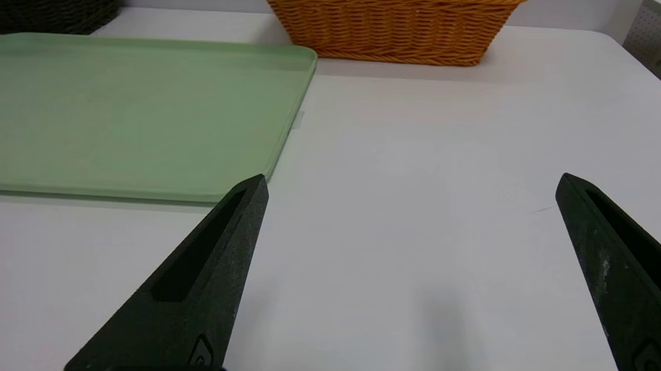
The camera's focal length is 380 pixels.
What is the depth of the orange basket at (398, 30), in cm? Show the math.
Real size ≈ 23.8 cm
Edge pixels: (284, 28), (501, 28)
Size in the image = 501 − 284 = 217 px
Distance from the camera = focal length × real size / size in the image = 380 × 23.8 / 217 = 41.7 cm
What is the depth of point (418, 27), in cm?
40.8
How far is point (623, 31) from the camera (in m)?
0.564
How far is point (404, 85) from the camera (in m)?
0.409
